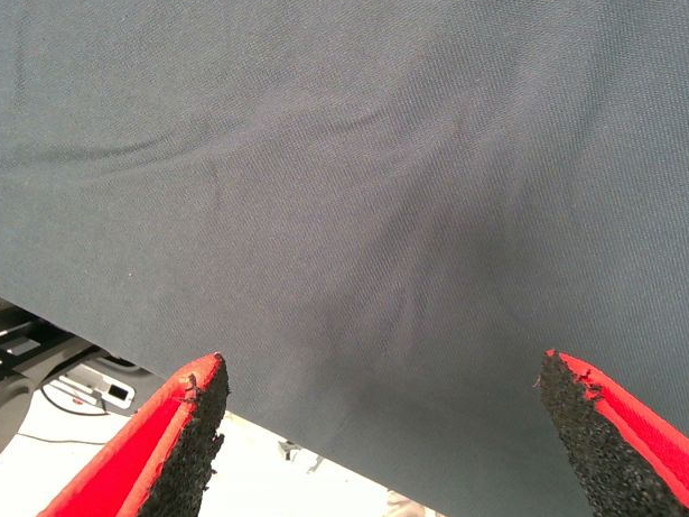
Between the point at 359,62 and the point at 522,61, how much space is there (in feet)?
0.17

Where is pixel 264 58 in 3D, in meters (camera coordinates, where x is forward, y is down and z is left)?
(0.141, -0.065, 0.026)

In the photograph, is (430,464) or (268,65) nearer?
(268,65)

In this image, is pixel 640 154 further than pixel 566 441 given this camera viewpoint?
Yes

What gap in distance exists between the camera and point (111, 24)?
14.1cm

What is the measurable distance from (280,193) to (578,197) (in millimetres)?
103

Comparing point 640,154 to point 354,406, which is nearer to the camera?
point 640,154

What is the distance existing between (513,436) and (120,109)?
19.7 cm

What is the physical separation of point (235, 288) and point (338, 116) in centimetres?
7.5

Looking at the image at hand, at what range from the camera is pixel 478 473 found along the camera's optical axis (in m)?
0.18

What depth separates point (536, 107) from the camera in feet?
0.45

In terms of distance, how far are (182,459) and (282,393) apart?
11.2cm

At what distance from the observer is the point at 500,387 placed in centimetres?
17.1

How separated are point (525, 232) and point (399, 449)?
0.344 feet

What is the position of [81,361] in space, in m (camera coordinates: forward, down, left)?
(0.639, 0.154, 0.393)

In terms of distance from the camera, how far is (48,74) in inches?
5.83

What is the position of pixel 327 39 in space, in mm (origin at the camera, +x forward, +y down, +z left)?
(138, -69, 5)

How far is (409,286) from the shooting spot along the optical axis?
16.1 cm

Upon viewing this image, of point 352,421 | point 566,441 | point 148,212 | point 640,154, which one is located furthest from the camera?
point 352,421

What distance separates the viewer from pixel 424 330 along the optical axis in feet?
0.55

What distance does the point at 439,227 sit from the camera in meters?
0.15

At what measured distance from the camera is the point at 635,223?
0.483ft

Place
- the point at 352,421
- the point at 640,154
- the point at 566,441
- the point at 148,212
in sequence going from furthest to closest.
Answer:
the point at 352,421 → the point at 148,212 → the point at 640,154 → the point at 566,441
